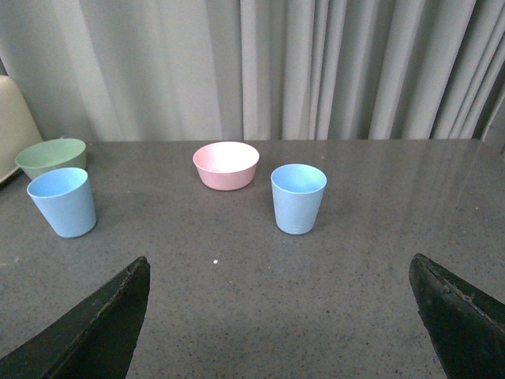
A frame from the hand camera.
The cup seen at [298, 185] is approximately 0.07 metres in width.
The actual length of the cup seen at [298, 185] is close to 0.10 metres.
